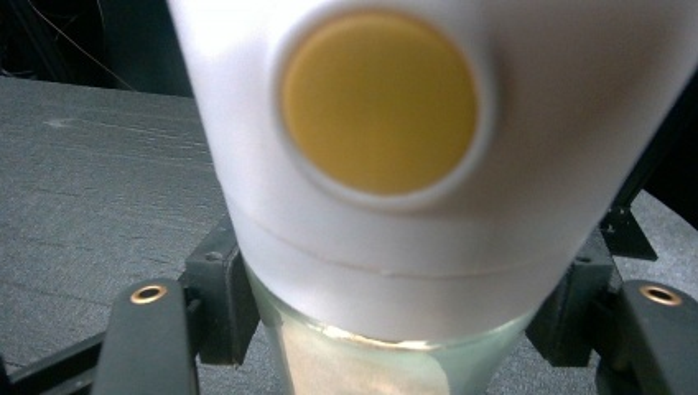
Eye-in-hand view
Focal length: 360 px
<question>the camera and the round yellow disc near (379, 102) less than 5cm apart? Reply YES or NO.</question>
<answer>YES</answer>
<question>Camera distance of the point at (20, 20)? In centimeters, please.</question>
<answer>About 121.5cm</answer>
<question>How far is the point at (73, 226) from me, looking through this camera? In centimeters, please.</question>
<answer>About 20.1cm</answer>
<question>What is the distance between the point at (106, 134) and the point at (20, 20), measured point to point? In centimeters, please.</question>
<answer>About 142.8cm</answer>
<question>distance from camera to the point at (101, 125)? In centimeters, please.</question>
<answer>About 28.9cm</answer>
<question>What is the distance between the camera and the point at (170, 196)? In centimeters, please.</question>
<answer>About 22.1cm</answer>
